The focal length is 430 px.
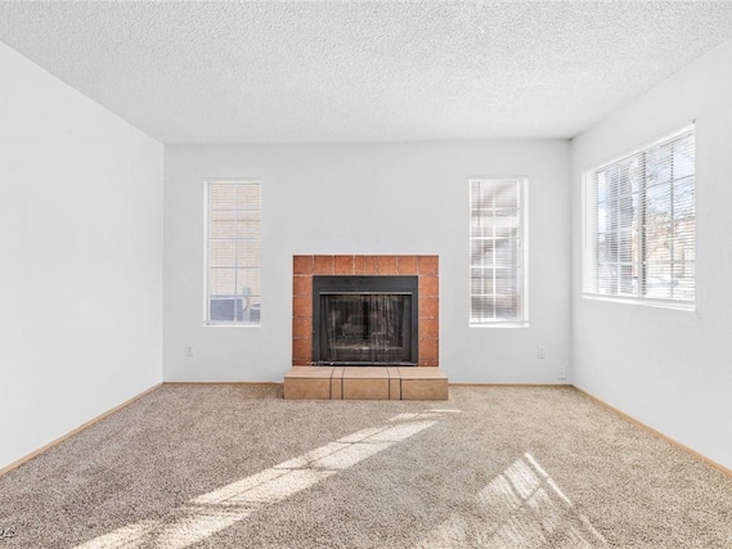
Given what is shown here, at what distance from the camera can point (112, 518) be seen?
199 cm

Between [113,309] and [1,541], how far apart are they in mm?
2069

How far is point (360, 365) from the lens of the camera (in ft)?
14.8

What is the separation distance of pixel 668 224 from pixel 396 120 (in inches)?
87.8

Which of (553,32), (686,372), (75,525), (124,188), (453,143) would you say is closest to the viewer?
(75,525)

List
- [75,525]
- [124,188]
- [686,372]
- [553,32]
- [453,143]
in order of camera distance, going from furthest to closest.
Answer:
[453,143], [124,188], [686,372], [553,32], [75,525]

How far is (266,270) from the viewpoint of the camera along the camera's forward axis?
4494mm

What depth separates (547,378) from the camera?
4.47 m

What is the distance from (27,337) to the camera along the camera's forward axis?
265 centimetres

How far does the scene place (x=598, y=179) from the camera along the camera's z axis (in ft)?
13.4

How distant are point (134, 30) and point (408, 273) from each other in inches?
121

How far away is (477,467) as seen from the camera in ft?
8.51

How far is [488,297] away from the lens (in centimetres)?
458

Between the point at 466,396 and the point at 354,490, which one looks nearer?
the point at 354,490

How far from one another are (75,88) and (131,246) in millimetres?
1367

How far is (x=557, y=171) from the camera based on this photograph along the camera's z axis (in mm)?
4469

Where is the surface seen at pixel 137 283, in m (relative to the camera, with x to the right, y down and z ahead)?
(-2.15, 0.08, 3.97)

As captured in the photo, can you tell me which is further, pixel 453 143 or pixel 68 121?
pixel 453 143

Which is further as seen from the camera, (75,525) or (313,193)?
(313,193)

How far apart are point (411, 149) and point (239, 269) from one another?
2199mm

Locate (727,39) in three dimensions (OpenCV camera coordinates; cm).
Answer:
(208, -135, 256)

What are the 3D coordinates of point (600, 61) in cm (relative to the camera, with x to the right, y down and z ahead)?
(147, -134, 277)

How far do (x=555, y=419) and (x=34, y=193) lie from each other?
161 inches
